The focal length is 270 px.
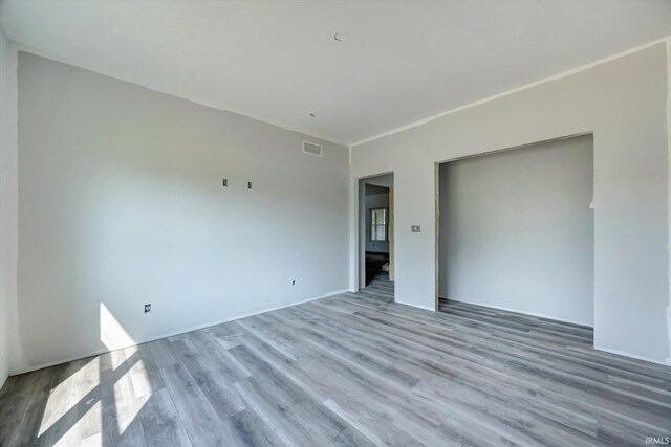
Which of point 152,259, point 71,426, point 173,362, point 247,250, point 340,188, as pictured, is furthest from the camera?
point 340,188

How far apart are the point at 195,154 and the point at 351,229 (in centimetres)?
306

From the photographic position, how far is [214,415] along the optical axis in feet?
6.15

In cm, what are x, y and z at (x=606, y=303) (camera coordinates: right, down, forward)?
(274, 81, 269)

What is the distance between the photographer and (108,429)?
174 cm

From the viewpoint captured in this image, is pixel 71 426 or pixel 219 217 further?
pixel 219 217

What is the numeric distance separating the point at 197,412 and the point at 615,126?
4.49 m

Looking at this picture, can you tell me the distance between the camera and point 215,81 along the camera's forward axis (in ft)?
9.98

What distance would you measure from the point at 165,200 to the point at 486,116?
421 cm

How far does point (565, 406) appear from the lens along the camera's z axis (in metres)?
1.90

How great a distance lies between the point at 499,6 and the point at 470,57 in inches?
24.1

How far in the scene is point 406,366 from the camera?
8.16 ft

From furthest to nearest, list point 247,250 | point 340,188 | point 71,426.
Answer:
point 340,188
point 247,250
point 71,426

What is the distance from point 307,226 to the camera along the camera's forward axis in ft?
15.4

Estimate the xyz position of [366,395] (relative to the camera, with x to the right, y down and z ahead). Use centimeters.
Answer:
(24, 134, 207)

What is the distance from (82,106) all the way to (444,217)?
5.14 meters

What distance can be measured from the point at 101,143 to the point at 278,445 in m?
3.28

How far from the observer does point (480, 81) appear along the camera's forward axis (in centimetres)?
307

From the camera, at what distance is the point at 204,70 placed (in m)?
2.83

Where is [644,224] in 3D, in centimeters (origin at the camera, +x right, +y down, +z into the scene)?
(292, 1, 252)

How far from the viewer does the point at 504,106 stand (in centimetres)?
337

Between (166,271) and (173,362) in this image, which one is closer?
(173,362)

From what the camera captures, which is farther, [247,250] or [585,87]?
[247,250]
